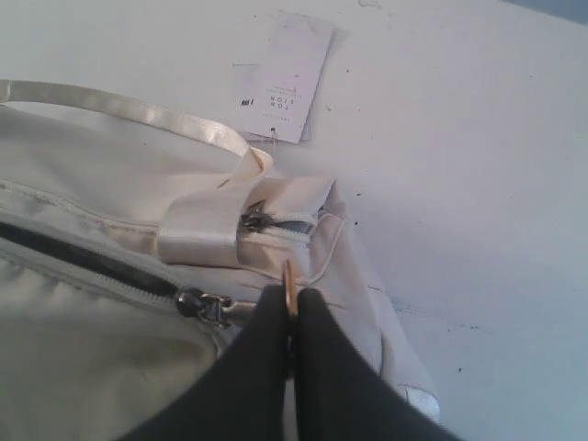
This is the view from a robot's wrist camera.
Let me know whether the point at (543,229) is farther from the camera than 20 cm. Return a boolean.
True
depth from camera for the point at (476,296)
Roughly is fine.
The depth is 32 cm.
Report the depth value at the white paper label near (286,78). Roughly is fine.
The white paper label near (286,78) sits about 38 cm away.
